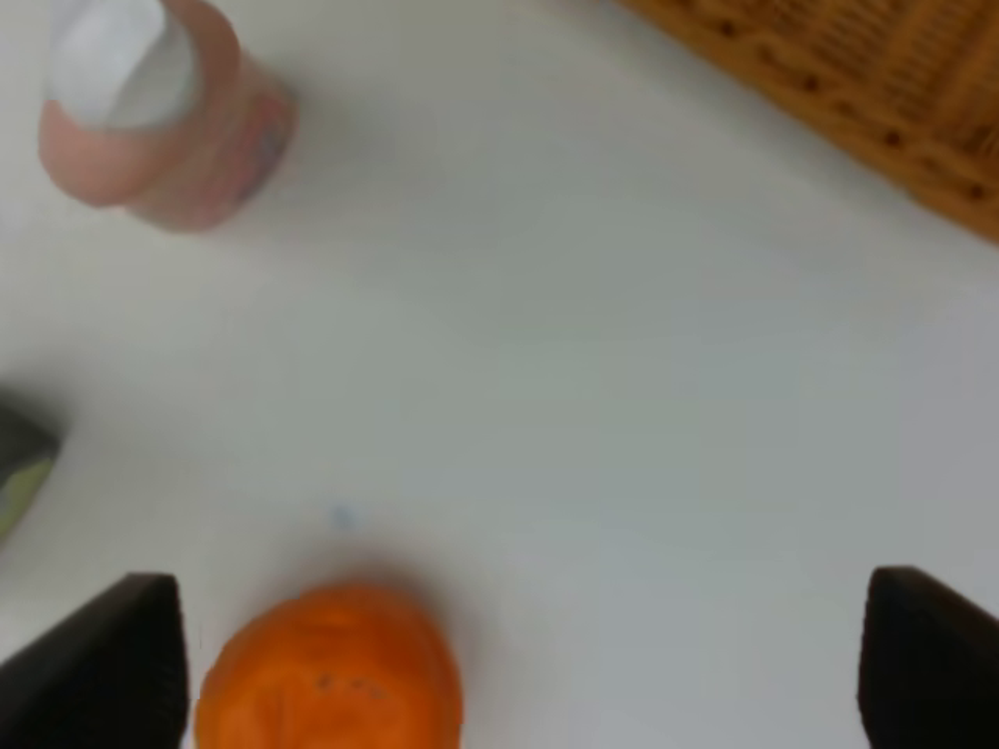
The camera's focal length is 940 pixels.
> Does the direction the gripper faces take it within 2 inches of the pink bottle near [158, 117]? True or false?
false
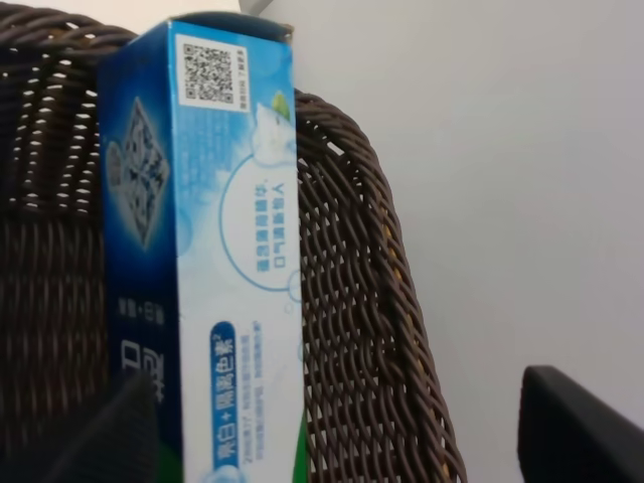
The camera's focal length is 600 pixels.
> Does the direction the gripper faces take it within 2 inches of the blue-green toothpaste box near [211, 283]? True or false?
true
